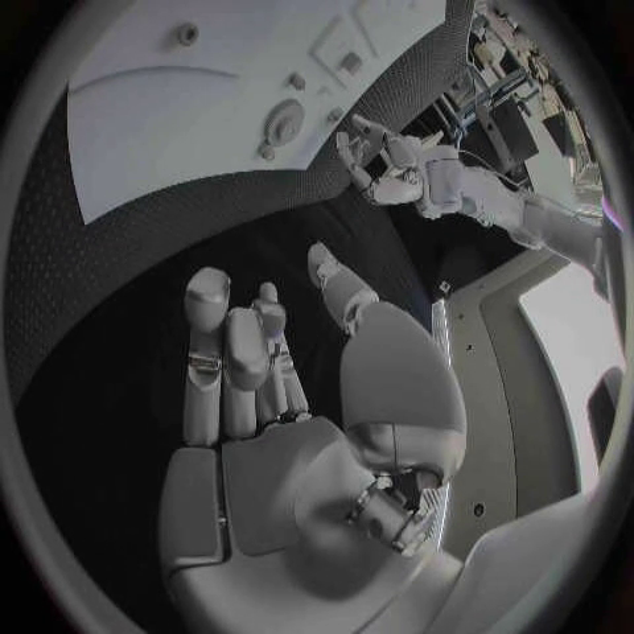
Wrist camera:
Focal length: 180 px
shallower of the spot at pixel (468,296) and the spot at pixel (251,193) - The spot at pixel (251,193)
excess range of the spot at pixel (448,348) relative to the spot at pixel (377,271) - 0.43 metres
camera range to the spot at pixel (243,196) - 0.28 metres
